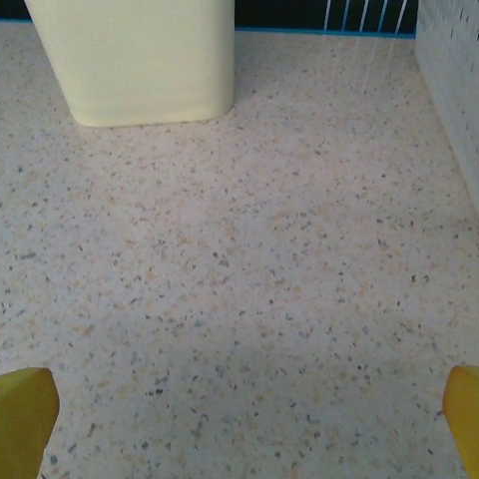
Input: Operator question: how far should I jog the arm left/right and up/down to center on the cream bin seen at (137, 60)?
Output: 67 mm left, then 68 mm up
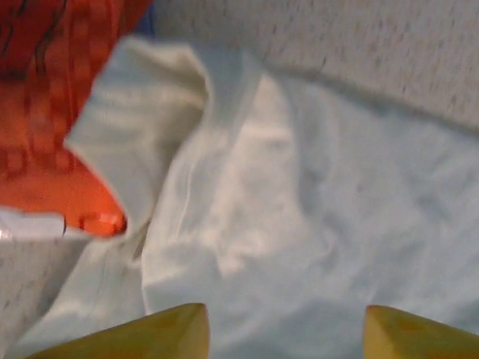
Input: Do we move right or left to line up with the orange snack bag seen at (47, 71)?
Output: left
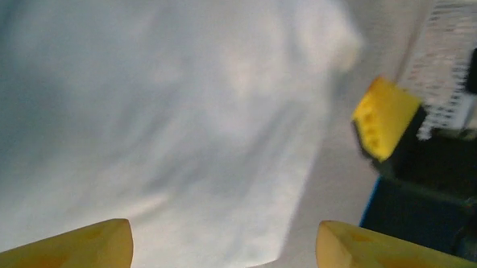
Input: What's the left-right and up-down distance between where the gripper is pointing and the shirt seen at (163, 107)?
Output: 33 mm left, then 1 mm up
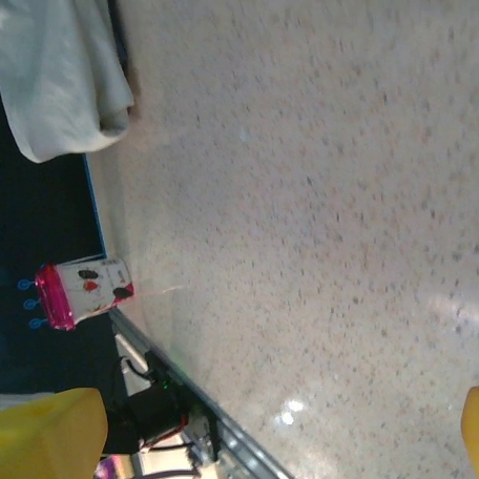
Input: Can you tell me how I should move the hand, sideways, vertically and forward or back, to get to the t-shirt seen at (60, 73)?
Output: 217 mm left, then 57 mm up, then 372 mm forward
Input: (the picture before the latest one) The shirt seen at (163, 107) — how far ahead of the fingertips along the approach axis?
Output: 90 mm
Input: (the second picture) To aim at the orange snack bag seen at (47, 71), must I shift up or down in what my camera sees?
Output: up
